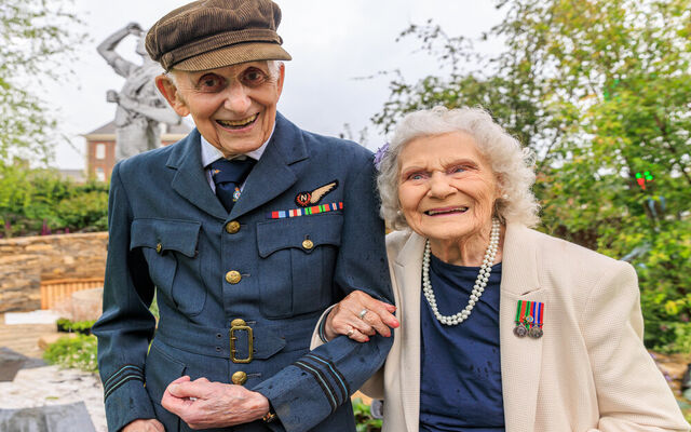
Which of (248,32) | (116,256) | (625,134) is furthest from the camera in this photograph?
(625,134)

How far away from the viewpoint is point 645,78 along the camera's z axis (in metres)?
4.08

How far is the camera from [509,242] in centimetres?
173

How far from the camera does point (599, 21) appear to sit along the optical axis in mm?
4445

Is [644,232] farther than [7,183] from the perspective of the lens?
No

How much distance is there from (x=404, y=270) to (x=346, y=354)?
47 cm

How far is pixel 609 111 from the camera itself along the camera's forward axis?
3945 mm

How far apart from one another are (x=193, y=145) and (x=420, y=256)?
35.2 inches

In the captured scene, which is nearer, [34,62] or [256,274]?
[256,274]

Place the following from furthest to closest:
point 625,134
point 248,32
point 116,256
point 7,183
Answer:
point 7,183 > point 625,134 > point 116,256 > point 248,32

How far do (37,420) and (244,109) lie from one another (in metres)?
3.95

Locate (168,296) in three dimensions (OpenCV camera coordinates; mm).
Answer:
(-570, 260, 1626)

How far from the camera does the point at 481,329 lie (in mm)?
1690

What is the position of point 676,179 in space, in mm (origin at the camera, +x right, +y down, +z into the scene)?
(2576, -282, 3920)

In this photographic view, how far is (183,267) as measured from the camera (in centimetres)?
163

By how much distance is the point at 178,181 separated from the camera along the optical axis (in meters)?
1.65

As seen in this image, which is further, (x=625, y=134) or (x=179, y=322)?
(x=625, y=134)

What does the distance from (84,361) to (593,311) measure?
5466 mm

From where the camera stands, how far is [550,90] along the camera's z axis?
511 centimetres

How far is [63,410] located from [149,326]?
322cm

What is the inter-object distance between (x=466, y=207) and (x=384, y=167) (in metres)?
0.33

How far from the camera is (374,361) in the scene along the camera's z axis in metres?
1.57

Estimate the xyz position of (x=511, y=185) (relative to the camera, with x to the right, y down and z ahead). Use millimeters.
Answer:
(582, -108, 1768)
